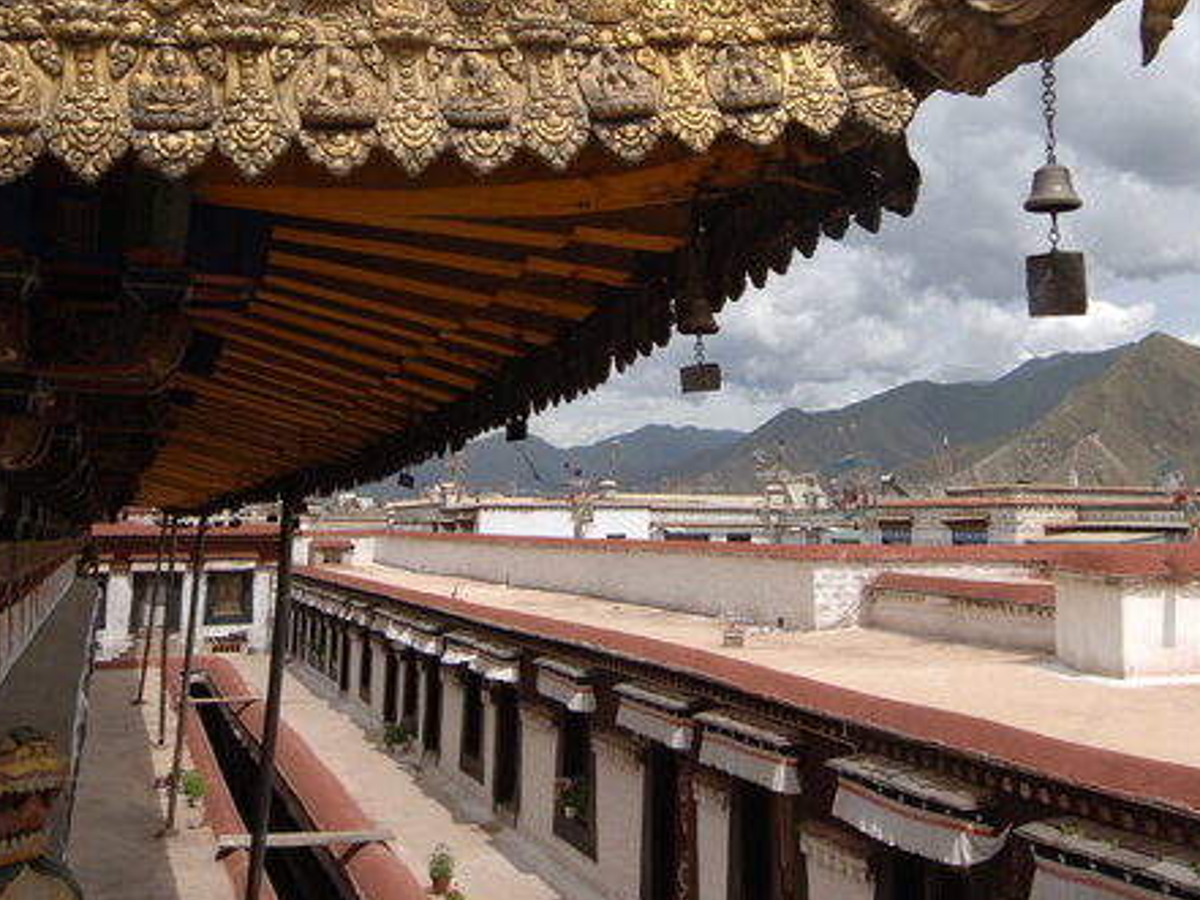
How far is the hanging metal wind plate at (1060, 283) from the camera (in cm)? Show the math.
Edges: (1056, 249), (1056, 317)
Real size ~ 17.7 cm
Apparent size = 317 - 249 = 68 px
Focal length ~ 1280 px
Distance = focal length * real size / apparent size = 1280 * 17.7 / 68 = 333.2 cm
